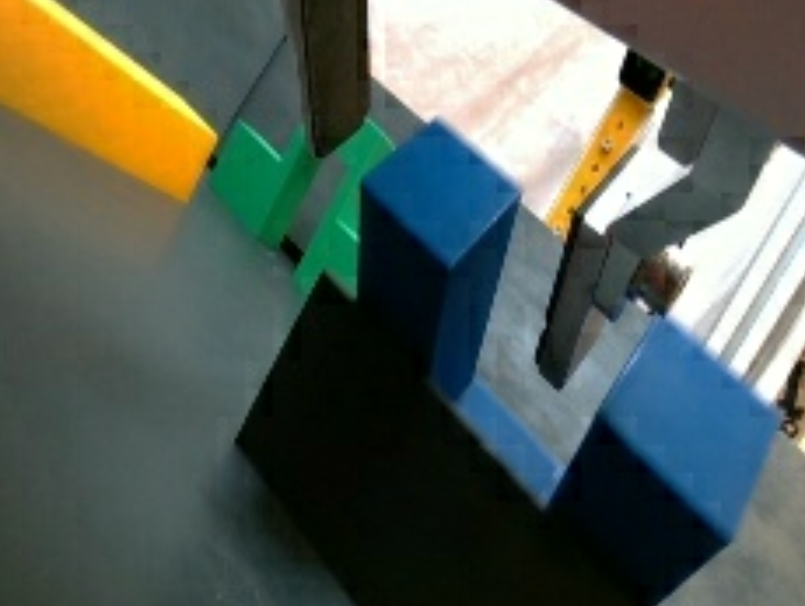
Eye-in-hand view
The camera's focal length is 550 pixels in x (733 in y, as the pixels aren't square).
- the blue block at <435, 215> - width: 39 mm
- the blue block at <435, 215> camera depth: 132 mm
